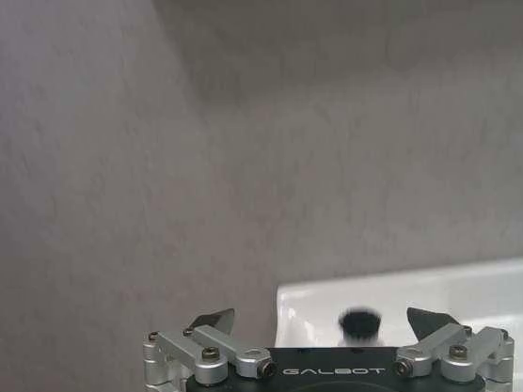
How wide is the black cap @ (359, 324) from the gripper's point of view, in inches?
Around 1.2 in across.
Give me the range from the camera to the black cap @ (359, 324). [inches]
10.8 in or so.
